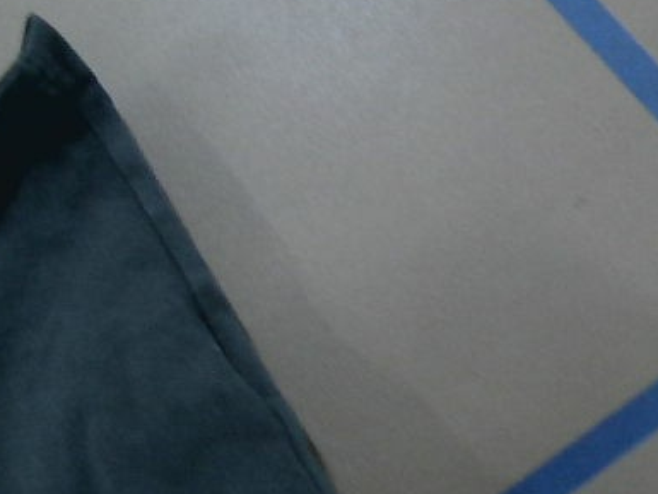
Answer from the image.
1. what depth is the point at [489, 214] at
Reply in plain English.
The camera depth at the point at [489, 214] is 8.4 inches.
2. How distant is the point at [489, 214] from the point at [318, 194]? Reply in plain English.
The direct distance between the point at [318, 194] and the point at [489, 214] works out to 1.9 inches.
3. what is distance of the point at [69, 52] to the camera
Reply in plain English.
Looking through the camera, the point at [69, 52] is about 9.0 inches away.
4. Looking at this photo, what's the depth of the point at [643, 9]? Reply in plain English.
The point at [643, 9] appears at a camera distance of 8.5 inches.
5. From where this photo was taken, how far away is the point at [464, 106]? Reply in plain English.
From where the picture was taken, the point at [464, 106] is about 8.7 inches away.
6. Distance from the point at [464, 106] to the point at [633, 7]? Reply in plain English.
The point at [633, 7] and the point at [464, 106] are 2.0 inches apart.
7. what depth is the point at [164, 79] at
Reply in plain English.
Seen from the camera, the point at [164, 79] lies at a depth of 9.3 inches.
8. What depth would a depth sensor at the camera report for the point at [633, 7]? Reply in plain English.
In camera coordinates, the point at [633, 7] has a depth of 8.5 inches.
